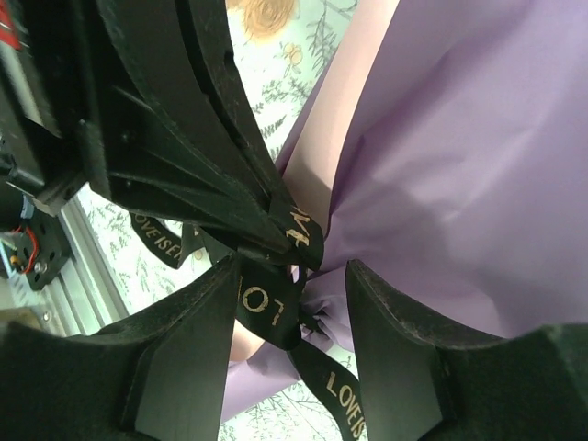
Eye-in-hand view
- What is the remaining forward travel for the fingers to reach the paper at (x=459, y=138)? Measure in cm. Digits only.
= 4.3
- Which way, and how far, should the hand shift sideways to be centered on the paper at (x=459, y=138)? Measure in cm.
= 7.1 right
